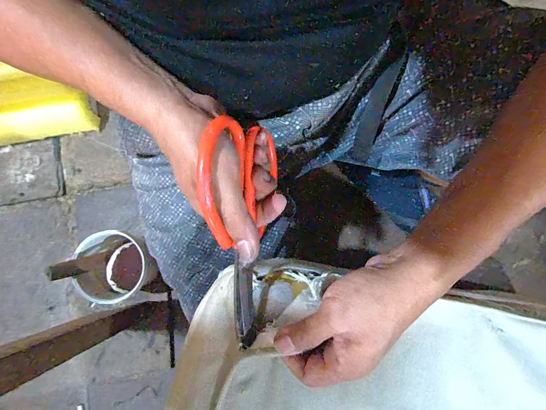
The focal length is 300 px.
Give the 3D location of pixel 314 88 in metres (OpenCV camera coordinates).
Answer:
(0.043, -0.121, 0.315)

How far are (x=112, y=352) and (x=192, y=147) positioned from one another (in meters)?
0.568

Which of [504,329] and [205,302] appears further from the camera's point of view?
[504,329]

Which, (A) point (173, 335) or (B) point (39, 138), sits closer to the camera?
(A) point (173, 335)

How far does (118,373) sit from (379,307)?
594mm

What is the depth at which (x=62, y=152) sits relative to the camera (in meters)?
0.672

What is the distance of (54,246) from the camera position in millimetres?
643

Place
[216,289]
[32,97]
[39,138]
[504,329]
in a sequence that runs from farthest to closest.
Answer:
1. [39,138]
2. [32,97]
3. [504,329]
4. [216,289]

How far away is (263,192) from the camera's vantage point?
0.896ft

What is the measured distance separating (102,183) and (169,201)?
1.278ft

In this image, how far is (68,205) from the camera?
0.662 m

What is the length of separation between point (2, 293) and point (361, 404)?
0.717m

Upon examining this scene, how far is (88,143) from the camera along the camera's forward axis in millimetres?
676

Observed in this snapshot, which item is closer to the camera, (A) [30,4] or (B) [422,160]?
(A) [30,4]

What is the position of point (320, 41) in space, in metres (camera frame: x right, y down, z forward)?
(0.046, -0.158, 0.294)

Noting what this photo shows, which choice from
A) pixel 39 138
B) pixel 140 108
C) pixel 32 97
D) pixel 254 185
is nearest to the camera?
pixel 140 108

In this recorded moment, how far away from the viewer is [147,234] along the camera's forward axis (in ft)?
1.322

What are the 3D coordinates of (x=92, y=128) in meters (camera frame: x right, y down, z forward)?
(-0.400, -0.169, 0.672)

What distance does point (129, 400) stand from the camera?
1.935 feet

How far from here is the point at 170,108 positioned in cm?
22.1

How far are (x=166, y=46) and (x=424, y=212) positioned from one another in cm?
54.5

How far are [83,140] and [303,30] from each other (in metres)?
0.596

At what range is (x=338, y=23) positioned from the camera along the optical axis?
0.932 feet
